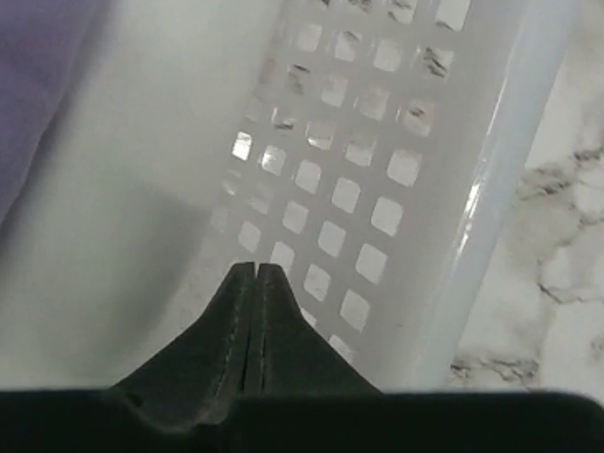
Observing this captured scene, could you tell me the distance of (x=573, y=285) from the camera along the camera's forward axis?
0.287 metres

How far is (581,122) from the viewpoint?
0.260 m

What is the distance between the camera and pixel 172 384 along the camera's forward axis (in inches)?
3.26

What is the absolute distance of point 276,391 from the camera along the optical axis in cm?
7.9

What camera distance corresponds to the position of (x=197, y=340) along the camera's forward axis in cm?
10.0

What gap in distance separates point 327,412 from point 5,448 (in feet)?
0.054

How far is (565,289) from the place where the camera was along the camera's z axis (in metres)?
0.286

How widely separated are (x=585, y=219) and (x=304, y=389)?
0.232 m

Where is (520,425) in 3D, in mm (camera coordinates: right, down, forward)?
(11, 10, 34)

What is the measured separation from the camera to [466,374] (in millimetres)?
279

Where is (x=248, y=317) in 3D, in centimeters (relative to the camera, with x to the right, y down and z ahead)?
(-0.9, 1.5, 11.2)

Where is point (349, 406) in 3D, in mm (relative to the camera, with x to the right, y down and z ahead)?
(2, 9, 35)

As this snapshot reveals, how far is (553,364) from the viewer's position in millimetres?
298

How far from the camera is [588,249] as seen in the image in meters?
0.284
